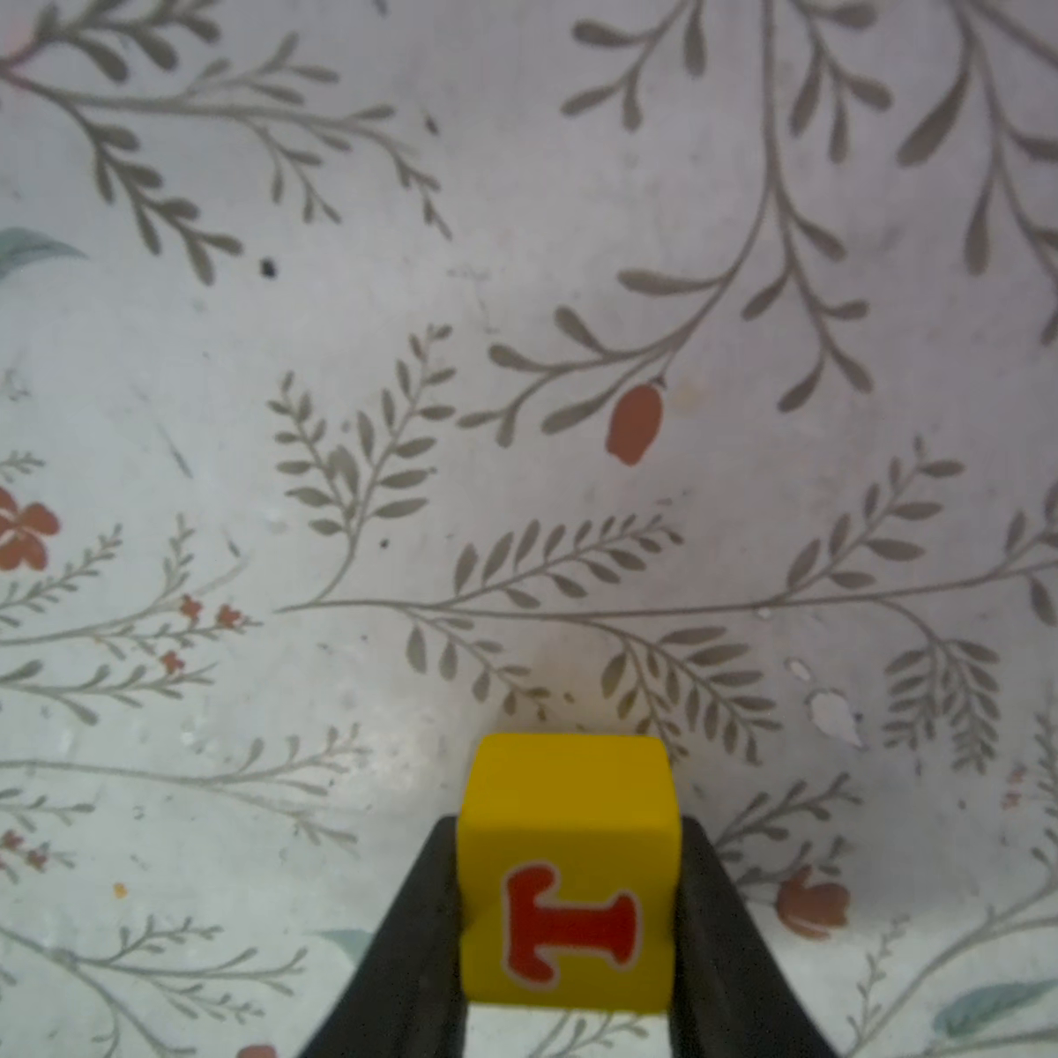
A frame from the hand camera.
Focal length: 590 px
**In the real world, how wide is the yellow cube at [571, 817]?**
About 0.029 m

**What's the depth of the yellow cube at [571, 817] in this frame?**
About 0.078 m

